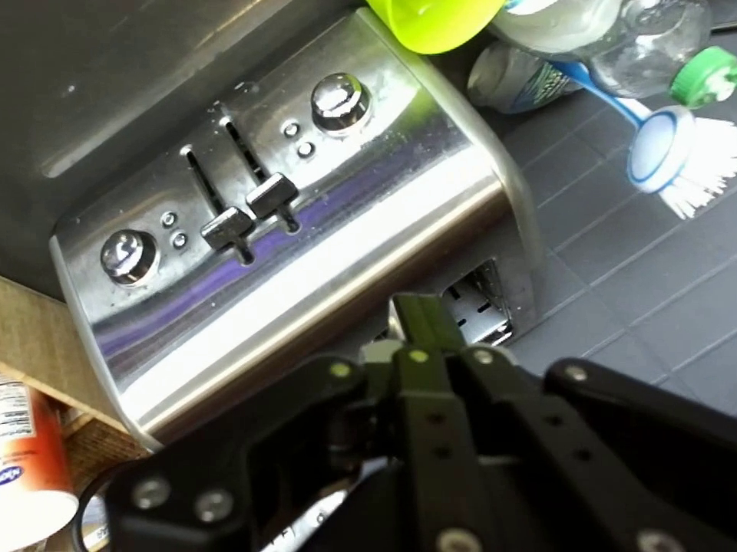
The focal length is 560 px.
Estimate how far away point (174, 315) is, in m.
0.347
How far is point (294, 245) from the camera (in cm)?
33.9
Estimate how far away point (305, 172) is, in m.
0.353
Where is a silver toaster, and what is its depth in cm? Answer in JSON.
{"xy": [337, 177], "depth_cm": 34.5}
